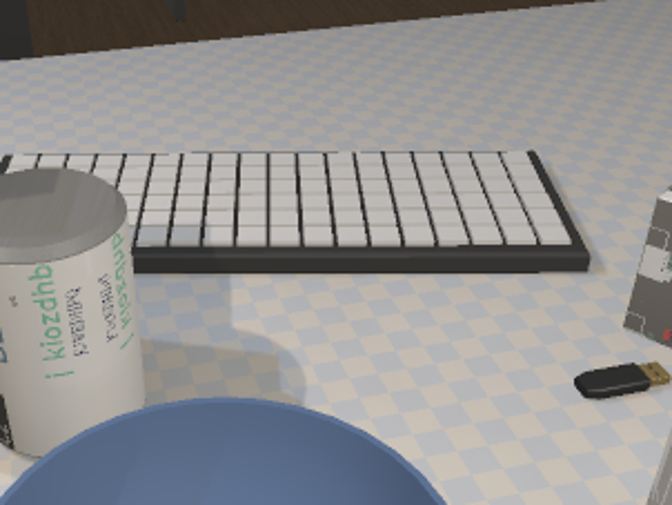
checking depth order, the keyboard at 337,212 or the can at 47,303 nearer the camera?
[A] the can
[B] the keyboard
[A]

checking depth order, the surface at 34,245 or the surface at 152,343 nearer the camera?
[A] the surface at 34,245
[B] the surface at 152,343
[A]

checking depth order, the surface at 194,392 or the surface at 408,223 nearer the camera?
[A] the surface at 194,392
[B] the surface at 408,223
[A]

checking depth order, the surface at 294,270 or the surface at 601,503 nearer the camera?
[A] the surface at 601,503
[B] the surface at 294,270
[A]

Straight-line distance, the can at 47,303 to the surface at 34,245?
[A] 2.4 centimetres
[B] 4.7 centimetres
[A]

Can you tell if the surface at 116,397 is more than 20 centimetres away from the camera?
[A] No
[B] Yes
[B]

